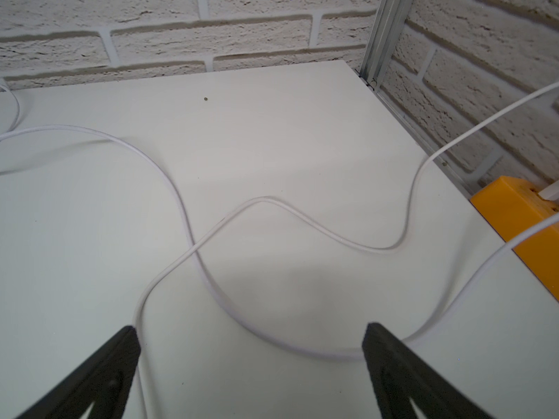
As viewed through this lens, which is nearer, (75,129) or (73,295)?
(73,295)

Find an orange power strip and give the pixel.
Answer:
(545, 235)

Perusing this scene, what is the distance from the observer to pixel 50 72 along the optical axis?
1.006ft

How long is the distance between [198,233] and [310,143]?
0.534ft

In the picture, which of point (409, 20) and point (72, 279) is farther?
point (409, 20)

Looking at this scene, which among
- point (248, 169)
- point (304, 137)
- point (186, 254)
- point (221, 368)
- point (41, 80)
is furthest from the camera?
point (41, 80)

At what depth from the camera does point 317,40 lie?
15.19 inches

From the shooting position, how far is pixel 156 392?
5.22 inches

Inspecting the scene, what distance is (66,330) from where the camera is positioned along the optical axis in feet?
0.470

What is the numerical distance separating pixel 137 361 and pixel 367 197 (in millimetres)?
212

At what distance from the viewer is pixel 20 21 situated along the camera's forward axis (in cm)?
26.1

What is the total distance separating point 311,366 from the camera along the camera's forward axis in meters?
0.150

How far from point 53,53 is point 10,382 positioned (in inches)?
15.03

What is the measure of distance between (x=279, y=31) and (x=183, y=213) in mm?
316

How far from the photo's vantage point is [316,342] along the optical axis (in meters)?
0.158

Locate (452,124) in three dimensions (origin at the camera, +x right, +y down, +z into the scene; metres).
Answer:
(0.219, -0.102, 0.327)

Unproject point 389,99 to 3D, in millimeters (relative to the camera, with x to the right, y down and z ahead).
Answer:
(184, -176, 424)

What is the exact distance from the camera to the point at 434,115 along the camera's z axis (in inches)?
13.84
